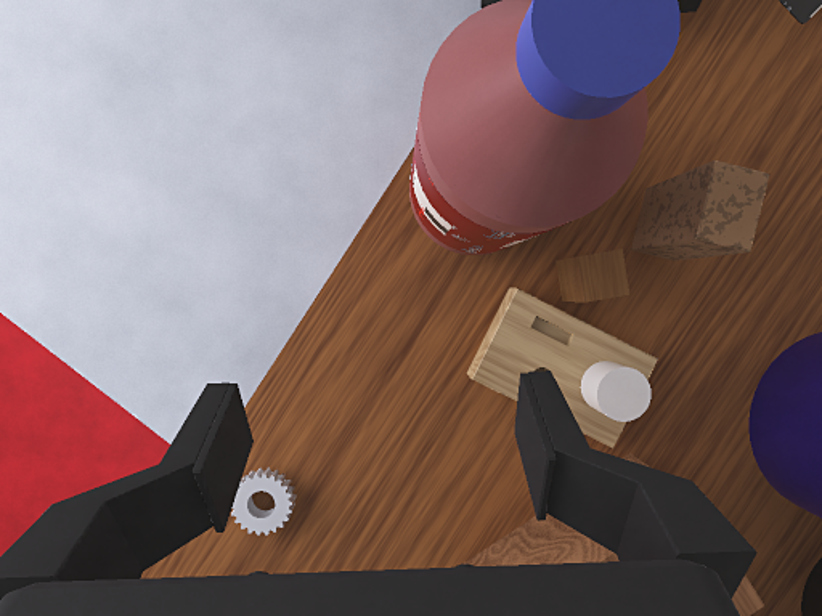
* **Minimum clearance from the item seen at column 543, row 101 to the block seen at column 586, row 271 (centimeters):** 2.3 centimeters
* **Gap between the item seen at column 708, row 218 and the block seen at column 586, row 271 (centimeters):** 1.9 centimeters
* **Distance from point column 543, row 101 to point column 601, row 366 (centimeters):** 16.6 centimeters
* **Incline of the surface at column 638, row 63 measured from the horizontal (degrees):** 0 degrees
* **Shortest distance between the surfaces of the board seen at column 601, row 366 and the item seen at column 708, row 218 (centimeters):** 4.7 centimeters
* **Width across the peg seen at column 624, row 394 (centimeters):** 2.5 centimeters
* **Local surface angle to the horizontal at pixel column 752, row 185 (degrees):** 0 degrees
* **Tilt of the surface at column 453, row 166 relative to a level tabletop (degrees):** 57 degrees
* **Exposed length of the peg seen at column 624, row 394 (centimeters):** 2.1 centimeters
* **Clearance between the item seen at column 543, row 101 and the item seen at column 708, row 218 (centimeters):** 5.5 centimeters
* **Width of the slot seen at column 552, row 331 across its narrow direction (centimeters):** 0.7 centimeters
